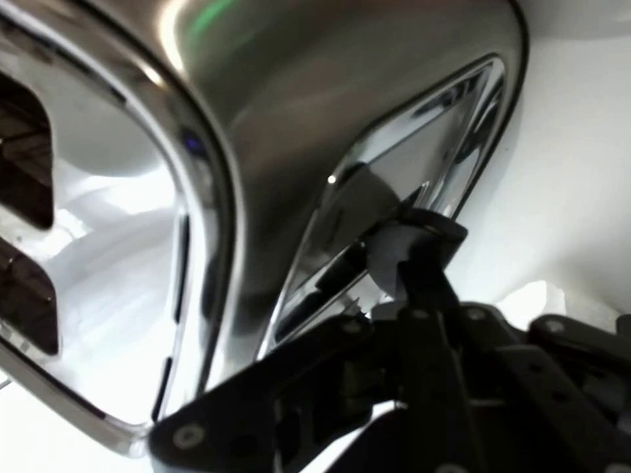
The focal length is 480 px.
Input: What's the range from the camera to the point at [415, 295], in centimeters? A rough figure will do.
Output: About 14 cm from the camera.
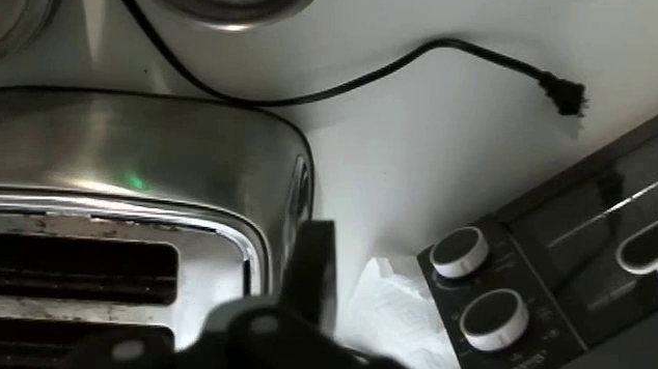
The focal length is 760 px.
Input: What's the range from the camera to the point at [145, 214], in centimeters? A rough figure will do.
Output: About 41 cm from the camera.
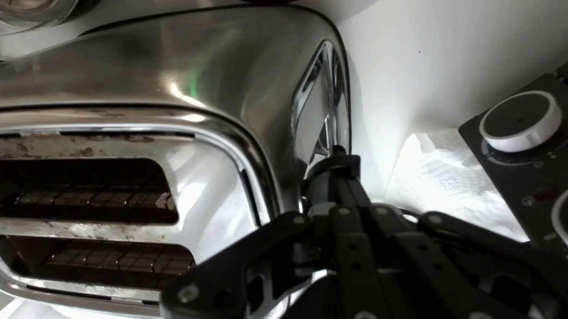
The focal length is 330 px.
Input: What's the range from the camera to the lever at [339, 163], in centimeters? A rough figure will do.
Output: About 17 cm from the camera.
